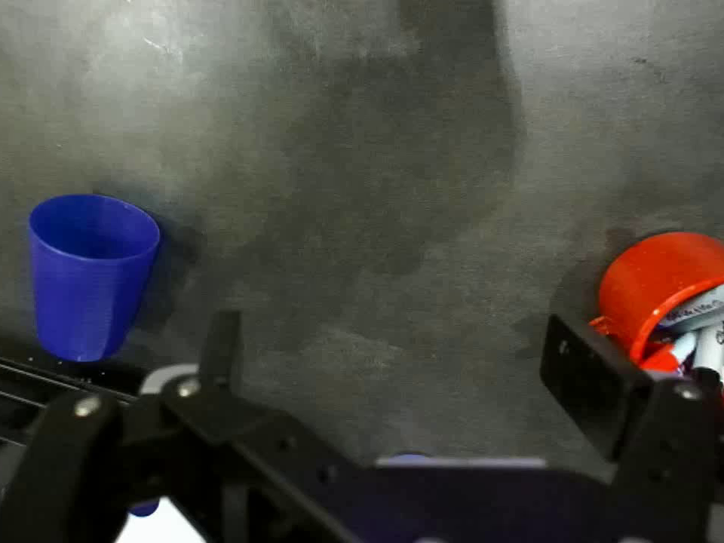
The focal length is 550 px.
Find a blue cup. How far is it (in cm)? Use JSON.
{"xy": [90, 294], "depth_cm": 36.5}
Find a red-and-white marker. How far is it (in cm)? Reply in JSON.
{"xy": [671, 357], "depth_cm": 28.7}
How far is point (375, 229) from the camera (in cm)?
37.2
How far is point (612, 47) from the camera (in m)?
0.304
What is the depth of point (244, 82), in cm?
35.3
